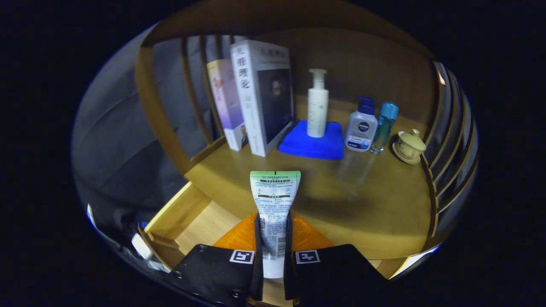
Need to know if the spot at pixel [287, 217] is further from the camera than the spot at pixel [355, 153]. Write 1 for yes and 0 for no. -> 0
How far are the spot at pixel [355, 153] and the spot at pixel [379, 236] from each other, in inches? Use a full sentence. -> The vector from the spot at pixel [355, 153] to the spot at pixel [379, 236] has a length of 8.4 in.
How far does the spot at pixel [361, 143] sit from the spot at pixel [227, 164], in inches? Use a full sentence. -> The spot at pixel [227, 164] and the spot at pixel [361, 143] are 11.7 in apart.
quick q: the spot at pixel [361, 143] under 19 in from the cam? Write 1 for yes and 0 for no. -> 1
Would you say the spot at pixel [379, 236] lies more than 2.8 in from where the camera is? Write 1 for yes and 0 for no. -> 1
